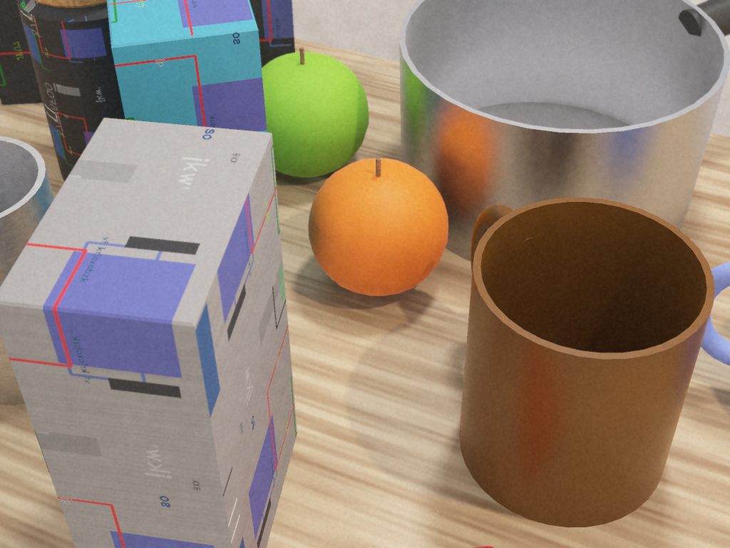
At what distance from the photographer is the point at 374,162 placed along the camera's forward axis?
0.52m

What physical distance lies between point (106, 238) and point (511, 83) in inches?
15.39

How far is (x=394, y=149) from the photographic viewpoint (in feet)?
2.10

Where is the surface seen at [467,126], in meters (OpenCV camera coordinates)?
(0.049, -0.071, 0.507)

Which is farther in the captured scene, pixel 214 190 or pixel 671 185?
pixel 671 185

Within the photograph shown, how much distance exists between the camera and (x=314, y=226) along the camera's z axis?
20.43 inches

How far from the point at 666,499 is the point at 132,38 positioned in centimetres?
29.3

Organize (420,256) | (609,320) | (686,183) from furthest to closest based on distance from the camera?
(686,183) → (420,256) → (609,320)

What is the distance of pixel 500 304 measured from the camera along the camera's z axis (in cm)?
46.1

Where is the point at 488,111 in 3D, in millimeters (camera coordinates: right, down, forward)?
(78, -102, 661)

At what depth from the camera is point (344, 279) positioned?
0.52m

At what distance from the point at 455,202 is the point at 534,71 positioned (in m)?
0.15

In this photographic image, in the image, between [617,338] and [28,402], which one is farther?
[617,338]

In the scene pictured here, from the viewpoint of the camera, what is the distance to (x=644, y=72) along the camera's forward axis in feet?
2.04

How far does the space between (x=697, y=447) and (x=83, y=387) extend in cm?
28.1

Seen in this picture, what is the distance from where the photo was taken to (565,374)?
38.0 centimetres

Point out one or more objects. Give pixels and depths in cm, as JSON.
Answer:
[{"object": "mug", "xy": [567, 402], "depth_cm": 39.0}]

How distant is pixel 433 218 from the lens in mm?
512
